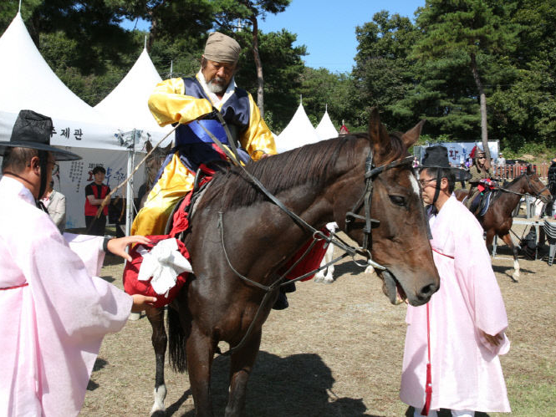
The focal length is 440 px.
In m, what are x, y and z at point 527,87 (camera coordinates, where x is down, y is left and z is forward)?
(-9.49, -19.56, 34.28)

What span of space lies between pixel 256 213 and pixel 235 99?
40.5 inches

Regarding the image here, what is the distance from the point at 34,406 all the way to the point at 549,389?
14.1 feet

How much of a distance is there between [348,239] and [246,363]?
33.6 feet

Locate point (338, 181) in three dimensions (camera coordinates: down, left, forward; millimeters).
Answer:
(-134, -302, 2192)

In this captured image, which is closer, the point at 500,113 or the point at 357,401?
the point at 357,401

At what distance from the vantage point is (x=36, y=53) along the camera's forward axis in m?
8.68

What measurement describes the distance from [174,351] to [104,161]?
1047 cm

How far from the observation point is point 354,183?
6.99 feet

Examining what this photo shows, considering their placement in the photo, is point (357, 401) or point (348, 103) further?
point (348, 103)

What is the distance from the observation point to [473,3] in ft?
82.0

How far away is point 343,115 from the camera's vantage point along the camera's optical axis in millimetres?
43457

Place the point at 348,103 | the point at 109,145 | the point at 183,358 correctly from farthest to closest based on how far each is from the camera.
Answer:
the point at 348,103 → the point at 109,145 → the point at 183,358

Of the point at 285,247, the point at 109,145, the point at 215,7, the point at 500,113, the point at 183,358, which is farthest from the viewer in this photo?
the point at 500,113

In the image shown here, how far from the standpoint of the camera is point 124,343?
5003 millimetres

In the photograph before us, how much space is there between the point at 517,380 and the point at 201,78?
404 centimetres

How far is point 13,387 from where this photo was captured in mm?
1647

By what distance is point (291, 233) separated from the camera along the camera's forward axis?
7.57ft

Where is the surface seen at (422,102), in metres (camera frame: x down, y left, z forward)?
(-8.91, -12.15, 36.75)

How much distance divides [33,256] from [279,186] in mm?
1201

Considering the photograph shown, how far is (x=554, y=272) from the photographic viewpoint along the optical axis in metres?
9.61

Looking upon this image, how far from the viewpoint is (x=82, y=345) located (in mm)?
1767

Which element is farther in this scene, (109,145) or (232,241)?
(109,145)
